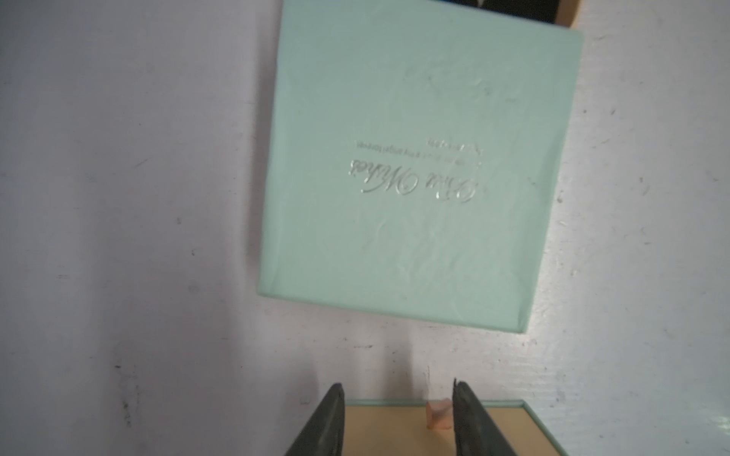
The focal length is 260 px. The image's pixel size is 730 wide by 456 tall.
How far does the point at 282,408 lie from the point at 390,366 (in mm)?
54

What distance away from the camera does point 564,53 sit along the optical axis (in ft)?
0.293

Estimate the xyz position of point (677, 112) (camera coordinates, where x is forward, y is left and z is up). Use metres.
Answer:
(0.113, -0.134, 0.052)

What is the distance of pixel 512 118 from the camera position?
0.091 m

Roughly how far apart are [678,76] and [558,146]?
0.079 meters

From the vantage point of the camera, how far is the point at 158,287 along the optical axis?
114mm

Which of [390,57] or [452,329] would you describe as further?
[452,329]

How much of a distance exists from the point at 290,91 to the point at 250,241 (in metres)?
0.061

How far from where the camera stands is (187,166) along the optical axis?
11.0 cm

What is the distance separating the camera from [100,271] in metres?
0.113

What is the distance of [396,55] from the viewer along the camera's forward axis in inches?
3.46

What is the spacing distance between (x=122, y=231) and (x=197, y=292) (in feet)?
0.132

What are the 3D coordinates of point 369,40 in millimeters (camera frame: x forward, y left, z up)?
(87, 2, 62)

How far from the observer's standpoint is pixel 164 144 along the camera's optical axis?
10.9 centimetres

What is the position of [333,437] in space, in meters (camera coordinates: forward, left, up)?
(0.076, 0.013, -0.057)

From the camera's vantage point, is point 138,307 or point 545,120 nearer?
point 545,120

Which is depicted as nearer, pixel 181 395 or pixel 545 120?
pixel 545 120

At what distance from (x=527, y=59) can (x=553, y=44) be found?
1.0 centimetres

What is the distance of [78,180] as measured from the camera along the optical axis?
10.9 centimetres

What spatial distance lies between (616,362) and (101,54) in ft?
0.862

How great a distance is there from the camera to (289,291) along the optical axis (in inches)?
3.62
